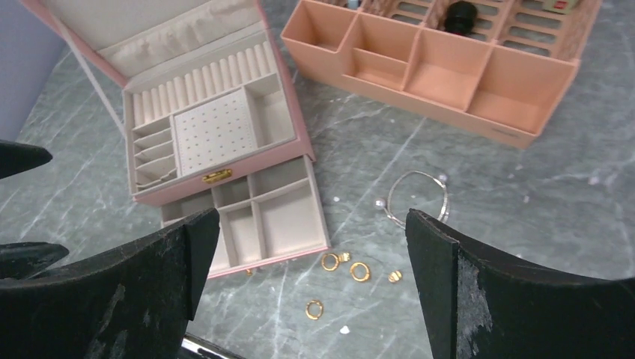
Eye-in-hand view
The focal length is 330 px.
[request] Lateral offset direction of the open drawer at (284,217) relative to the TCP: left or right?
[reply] Should be left.
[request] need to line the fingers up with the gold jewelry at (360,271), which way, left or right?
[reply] Right!
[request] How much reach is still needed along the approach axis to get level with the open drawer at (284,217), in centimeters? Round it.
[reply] I'd say 16 centimeters.
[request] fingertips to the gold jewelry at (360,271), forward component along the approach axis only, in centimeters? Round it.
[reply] 9 centimeters from the fingertips.
